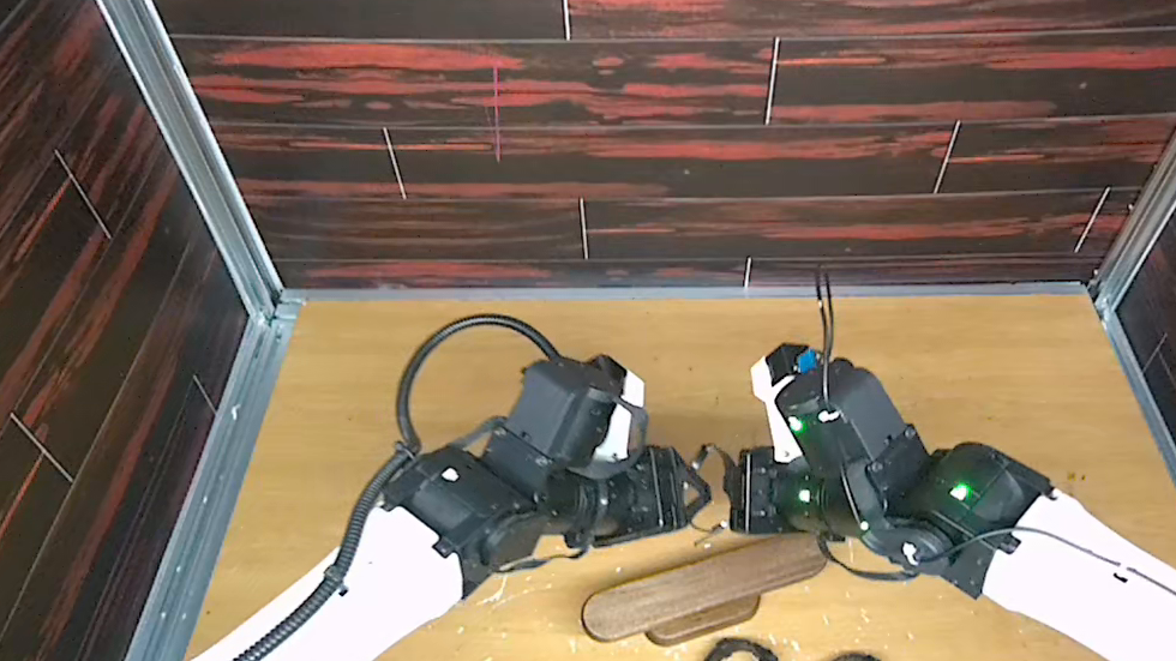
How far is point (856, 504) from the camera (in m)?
0.566
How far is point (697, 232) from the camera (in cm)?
116.2
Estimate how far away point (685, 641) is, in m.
0.905
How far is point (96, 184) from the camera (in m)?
0.895
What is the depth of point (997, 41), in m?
0.951
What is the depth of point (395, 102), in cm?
100.6
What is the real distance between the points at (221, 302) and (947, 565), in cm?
101.5
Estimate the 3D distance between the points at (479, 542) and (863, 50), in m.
0.715
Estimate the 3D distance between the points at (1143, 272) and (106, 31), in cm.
128.8
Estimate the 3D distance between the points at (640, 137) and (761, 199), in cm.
18.5
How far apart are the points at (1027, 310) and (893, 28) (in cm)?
47.7
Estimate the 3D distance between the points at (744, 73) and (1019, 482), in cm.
61.1
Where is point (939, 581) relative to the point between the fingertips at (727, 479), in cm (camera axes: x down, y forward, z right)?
3.2, -24.7, 10.2
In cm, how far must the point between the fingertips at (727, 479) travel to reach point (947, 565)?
27.3
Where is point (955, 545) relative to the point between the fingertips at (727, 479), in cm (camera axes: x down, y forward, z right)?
0.9, -25.7, 10.9
